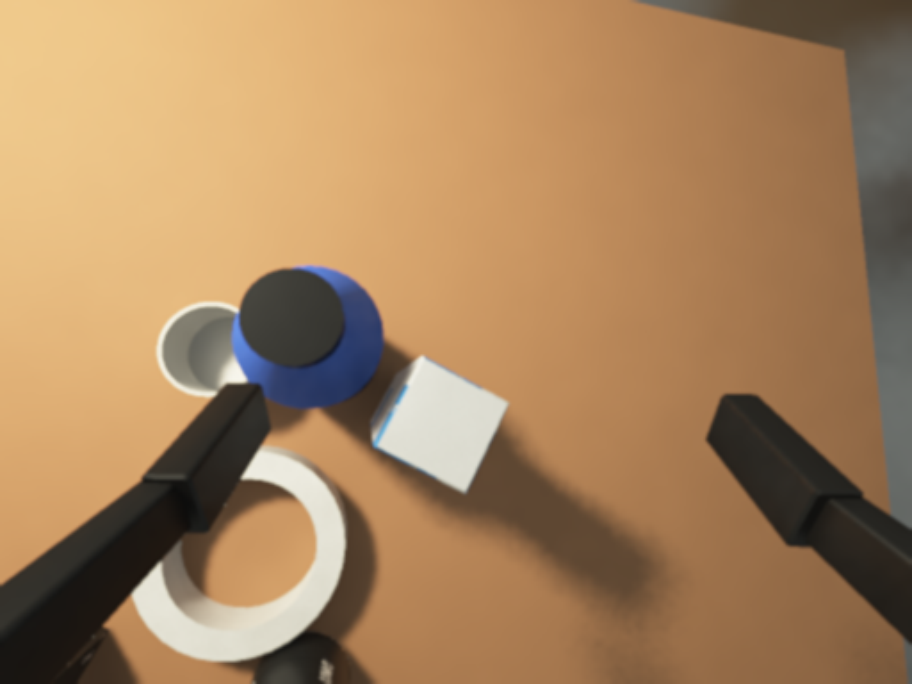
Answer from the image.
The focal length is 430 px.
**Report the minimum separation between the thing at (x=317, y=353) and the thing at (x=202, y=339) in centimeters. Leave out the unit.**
0.4

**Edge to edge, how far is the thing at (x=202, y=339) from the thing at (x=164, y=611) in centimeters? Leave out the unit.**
3.1

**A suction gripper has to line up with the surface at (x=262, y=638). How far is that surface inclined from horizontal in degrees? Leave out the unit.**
0

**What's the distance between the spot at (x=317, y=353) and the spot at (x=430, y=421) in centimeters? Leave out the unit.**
4.3

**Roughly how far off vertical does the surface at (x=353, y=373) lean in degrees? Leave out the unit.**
29

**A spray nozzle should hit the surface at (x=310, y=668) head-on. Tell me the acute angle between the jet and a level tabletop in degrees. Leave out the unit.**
0

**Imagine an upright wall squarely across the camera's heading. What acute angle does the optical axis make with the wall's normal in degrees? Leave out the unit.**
76

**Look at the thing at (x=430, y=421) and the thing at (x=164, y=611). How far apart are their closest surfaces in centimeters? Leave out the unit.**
4.0

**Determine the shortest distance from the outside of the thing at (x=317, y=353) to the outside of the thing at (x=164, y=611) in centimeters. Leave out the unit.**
3.2

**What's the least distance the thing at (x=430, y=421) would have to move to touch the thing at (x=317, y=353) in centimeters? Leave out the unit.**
1.2

